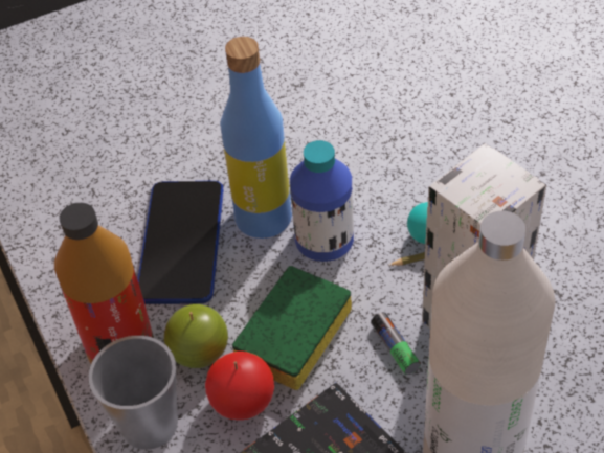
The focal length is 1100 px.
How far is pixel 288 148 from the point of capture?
48.05 inches

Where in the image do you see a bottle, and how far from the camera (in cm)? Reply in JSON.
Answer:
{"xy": [485, 360], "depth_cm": 77.6}

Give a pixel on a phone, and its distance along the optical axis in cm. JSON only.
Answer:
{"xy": [181, 243], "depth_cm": 113.1}

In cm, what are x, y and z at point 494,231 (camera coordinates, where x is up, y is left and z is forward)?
(-0.3, -12.8, 72.9)

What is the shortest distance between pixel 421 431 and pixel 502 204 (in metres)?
0.230

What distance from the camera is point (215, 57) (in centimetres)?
132.3

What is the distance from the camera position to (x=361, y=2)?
1374mm

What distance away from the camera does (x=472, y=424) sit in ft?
2.778

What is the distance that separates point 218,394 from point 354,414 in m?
0.123

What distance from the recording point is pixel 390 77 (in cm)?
128.4

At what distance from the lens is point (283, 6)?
1.377 m

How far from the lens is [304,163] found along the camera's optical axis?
104.5cm

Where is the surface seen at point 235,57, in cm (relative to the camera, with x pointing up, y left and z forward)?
(14.9, 5.9, 97.4)

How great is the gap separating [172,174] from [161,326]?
20.2 cm

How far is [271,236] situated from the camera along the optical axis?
44.88 inches

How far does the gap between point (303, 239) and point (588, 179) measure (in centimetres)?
31.8
